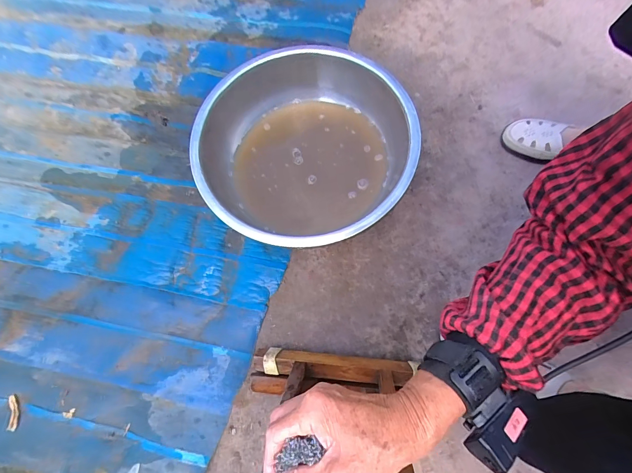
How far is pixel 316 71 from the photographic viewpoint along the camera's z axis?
2.041ft

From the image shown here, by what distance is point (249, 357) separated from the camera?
0.551 meters

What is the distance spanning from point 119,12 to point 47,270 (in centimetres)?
63.1

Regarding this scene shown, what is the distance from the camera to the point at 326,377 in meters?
0.505

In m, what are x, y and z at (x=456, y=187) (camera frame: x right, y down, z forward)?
(0.281, -0.098, 0.628)

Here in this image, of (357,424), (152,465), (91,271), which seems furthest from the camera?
(91,271)

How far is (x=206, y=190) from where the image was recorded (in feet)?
1.664

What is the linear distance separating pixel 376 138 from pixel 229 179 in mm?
307

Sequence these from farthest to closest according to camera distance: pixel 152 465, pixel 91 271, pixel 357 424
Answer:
1. pixel 91 271
2. pixel 152 465
3. pixel 357 424

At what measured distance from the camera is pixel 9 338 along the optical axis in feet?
1.913

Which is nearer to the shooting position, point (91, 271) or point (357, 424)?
point (357, 424)

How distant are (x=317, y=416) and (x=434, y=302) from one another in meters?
0.382

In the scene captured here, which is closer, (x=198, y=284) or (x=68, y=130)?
(x=198, y=284)

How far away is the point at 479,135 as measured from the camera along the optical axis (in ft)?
2.151

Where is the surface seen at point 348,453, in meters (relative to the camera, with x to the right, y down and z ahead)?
(0.024, 0.160, 0.230)

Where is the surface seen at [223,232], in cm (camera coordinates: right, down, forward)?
(-18.5, -0.8, 62.5)

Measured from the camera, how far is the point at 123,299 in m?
0.583

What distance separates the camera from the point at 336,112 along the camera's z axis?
663mm

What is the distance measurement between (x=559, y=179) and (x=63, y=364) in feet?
2.524

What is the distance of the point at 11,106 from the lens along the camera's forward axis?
0.713 meters

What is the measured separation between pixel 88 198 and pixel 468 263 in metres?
0.781

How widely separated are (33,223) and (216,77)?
0.501 meters

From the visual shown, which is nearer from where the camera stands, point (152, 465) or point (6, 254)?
point (152, 465)
